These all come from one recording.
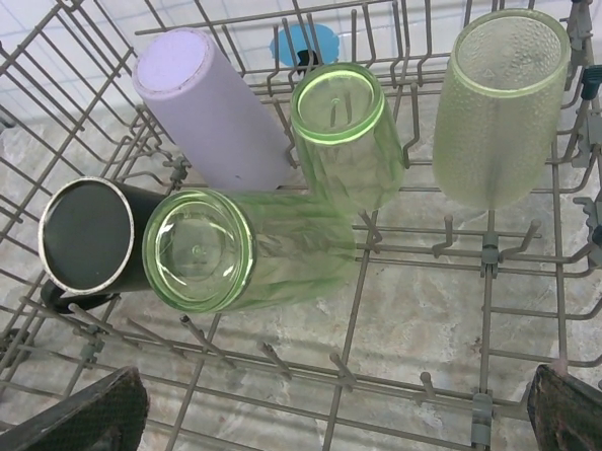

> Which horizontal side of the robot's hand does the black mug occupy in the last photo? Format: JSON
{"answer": "left"}
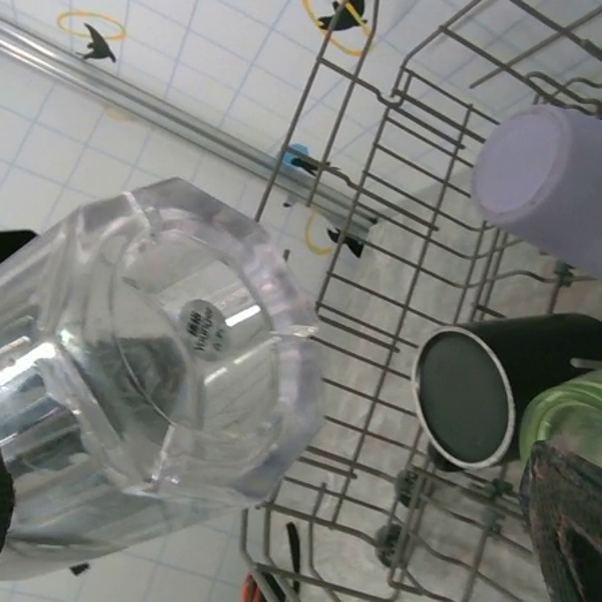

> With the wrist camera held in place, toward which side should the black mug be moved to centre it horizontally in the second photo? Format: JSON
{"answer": "left"}
